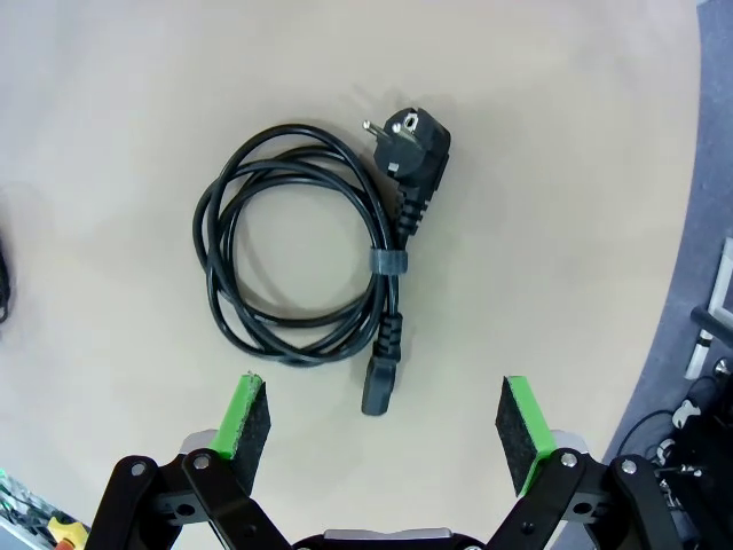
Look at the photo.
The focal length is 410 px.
> Is the spot at (128, 292) located more distant from the camera compared to the spot at (318, 37)?
Yes.
> Is the spot at (549, 501) located more distant from the camera compared to the spot at (645, 387)?
No.
> Is the spot at (174, 477) located more distant from the camera compared to the spot at (190, 281)?
No.
> Is distance camera to the spot at (384, 135) smaller than 10 centimeters?
No.
